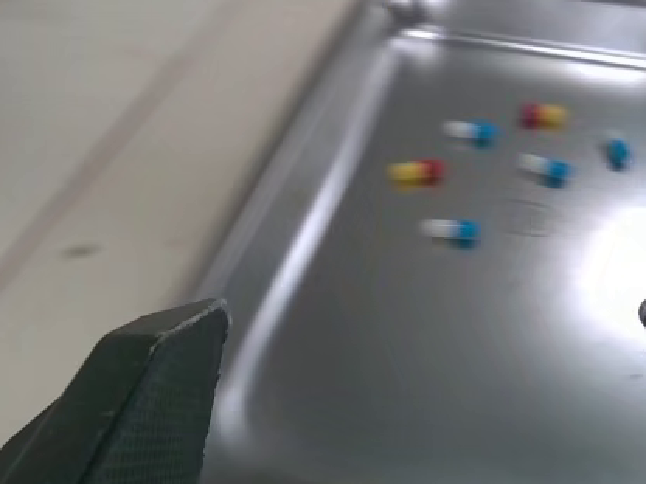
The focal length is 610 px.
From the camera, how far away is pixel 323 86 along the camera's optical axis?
0.285m

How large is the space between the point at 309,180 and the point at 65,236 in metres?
0.103

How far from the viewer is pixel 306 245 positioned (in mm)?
246

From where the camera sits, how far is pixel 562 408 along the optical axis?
189 mm

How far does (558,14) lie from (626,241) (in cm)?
15.5

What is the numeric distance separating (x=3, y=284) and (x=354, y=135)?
0.160 m

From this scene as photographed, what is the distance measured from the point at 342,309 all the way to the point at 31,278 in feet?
0.402

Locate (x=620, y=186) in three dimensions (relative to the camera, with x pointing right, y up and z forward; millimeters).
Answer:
(130, 24, 255)

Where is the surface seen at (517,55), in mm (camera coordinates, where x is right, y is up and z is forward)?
(108, 104, 332)

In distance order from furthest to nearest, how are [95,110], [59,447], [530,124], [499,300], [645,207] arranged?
[95,110]
[530,124]
[645,207]
[499,300]
[59,447]

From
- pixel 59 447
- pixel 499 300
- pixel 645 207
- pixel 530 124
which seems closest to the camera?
pixel 59 447

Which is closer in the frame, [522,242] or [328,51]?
[522,242]

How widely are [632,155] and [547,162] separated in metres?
0.042

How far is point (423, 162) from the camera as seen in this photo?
269 millimetres

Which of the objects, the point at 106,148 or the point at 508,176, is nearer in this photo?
the point at 508,176

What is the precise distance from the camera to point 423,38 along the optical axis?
1.137 feet

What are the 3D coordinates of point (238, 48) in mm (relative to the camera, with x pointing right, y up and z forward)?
(-46, 108, 349)

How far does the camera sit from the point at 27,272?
24.9cm

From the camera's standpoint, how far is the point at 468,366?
0.668ft

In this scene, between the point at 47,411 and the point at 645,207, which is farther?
the point at 645,207

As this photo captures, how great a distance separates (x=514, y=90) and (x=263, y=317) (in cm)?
18.1

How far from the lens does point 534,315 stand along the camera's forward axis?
0.705ft

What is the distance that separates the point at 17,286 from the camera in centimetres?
24.5
